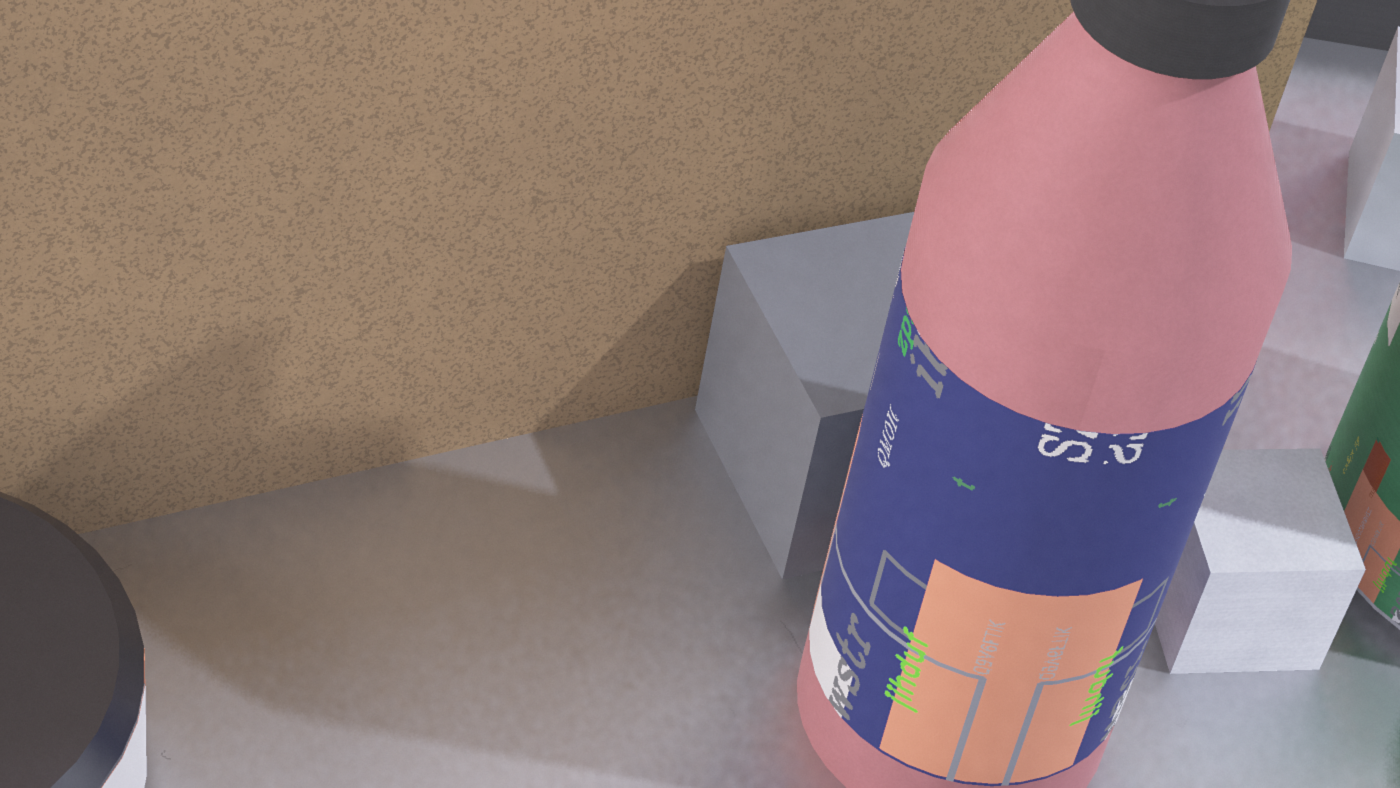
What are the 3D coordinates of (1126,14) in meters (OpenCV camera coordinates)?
(0.058, -0.052, 0.396)

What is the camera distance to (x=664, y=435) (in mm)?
563

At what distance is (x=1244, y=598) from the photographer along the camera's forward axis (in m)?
0.524

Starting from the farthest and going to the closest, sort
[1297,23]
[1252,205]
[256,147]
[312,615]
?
1. [1297,23]
2. [312,615]
3. [256,147]
4. [1252,205]

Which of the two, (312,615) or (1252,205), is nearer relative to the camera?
(1252,205)

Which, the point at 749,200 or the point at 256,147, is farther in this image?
the point at 749,200

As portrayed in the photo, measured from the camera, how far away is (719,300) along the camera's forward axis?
1.788ft

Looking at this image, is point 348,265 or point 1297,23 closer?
point 348,265

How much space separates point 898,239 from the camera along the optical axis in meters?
0.544

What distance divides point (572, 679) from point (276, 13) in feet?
0.443

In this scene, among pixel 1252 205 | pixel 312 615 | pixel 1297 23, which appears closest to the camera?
pixel 1252 205

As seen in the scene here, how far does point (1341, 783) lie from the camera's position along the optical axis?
1.725 feet

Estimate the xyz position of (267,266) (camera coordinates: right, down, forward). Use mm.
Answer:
(-74, -22, 497)

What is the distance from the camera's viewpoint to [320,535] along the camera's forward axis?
1.753 ft

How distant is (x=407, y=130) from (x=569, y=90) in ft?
0.096

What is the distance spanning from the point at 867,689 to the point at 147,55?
159 mm

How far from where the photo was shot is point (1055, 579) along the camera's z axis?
456 millimetres

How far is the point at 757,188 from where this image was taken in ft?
1.751

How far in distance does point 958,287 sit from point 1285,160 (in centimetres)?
24.0

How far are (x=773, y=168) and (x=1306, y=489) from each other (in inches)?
4.53

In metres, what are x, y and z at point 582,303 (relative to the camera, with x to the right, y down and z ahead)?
(-0.022, -0.017, 0.537)

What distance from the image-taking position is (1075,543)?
0.450 metres

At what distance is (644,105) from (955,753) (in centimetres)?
12.4
